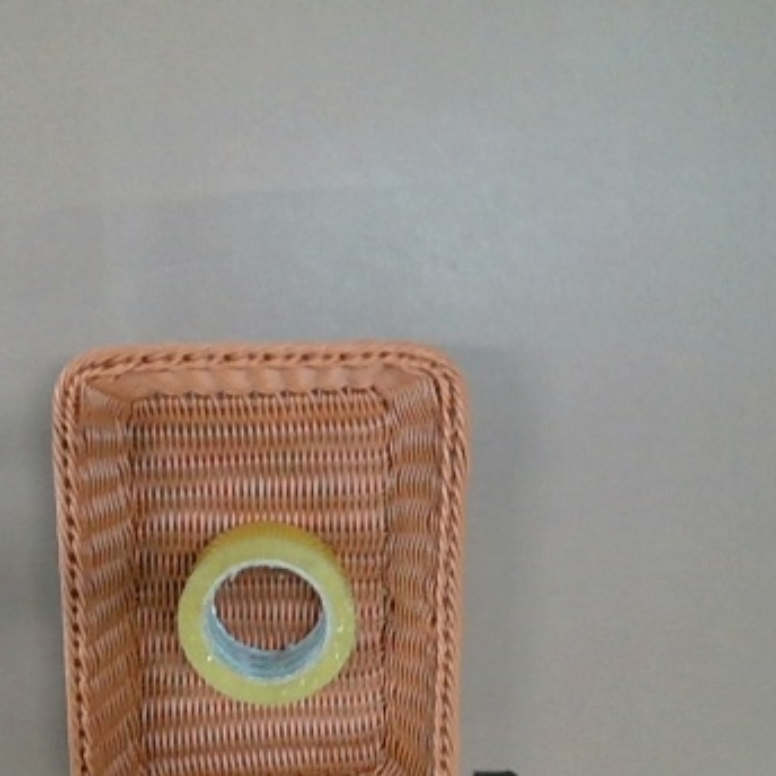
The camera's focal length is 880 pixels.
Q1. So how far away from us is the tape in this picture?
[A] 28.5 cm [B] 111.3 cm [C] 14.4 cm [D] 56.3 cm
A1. [D]

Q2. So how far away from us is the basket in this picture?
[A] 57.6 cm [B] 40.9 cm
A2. [A]

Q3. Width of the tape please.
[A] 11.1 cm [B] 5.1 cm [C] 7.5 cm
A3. [A]

